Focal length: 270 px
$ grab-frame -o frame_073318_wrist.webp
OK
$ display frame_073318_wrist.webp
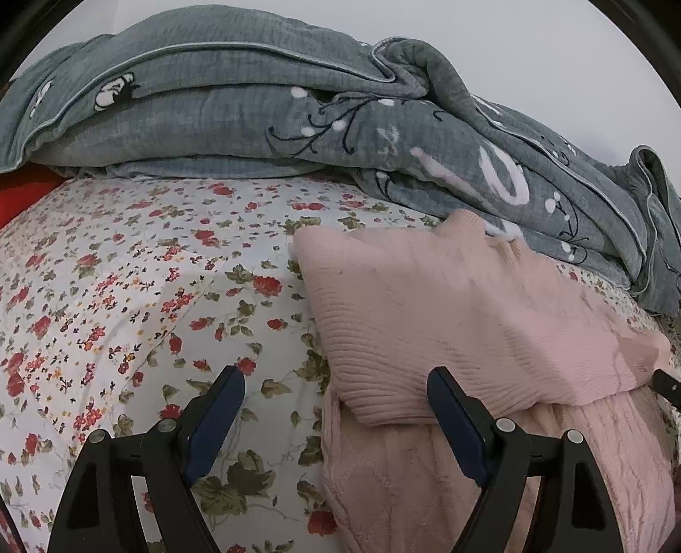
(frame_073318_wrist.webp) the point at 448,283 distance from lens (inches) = 7.8
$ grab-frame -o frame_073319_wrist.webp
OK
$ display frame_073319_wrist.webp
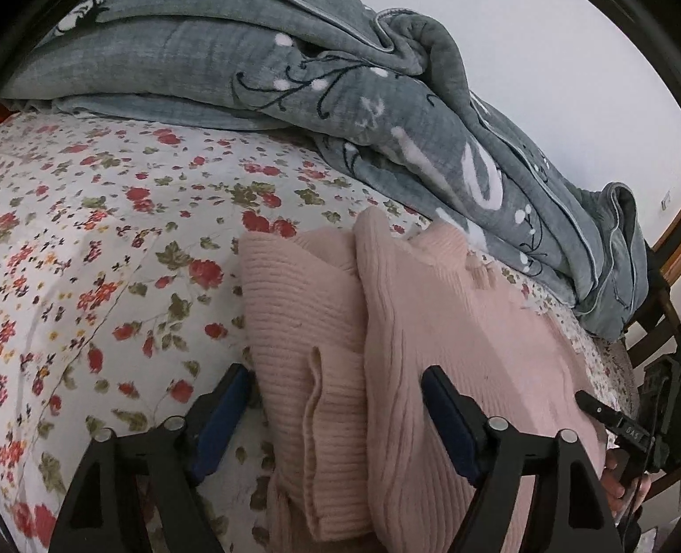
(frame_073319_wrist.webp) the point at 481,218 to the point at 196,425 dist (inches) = 14.0
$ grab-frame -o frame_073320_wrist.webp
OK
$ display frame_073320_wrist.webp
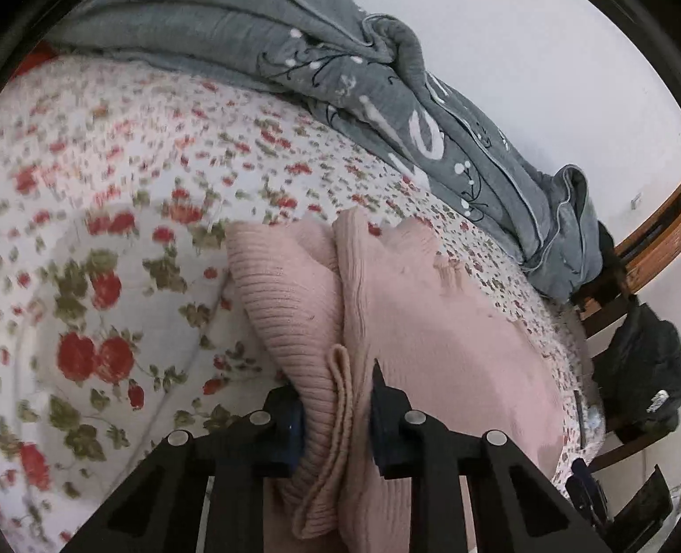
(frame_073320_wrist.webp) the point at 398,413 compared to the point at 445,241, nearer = point at 398,413
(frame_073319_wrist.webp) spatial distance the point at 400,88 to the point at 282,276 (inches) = 9.2
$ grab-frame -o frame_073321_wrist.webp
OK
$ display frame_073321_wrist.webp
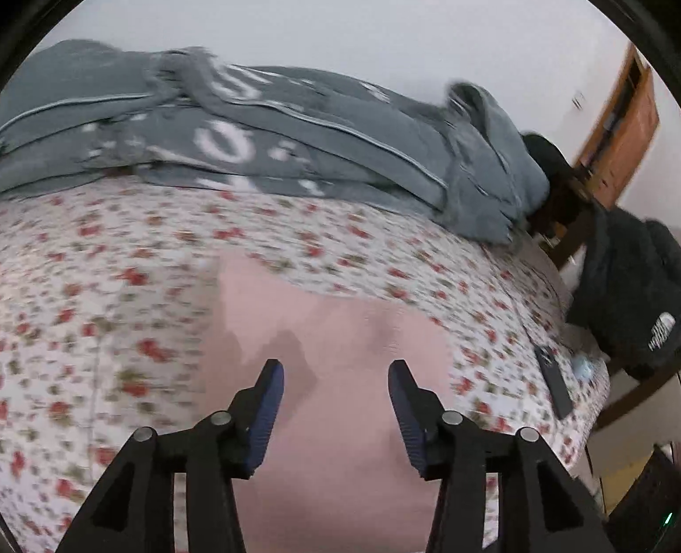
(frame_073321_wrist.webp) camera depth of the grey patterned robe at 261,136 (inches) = 15.7
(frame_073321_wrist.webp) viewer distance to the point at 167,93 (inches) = 12.7
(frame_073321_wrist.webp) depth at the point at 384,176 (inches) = 19.8
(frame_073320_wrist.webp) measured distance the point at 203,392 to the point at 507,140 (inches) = 37.2
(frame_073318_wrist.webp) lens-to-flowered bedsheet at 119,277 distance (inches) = 6.0
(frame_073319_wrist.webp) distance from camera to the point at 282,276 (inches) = 4.5
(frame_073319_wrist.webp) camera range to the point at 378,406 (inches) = 3.5
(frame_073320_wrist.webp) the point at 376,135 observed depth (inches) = 15.8
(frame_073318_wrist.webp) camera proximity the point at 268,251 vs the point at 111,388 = point at 111,388
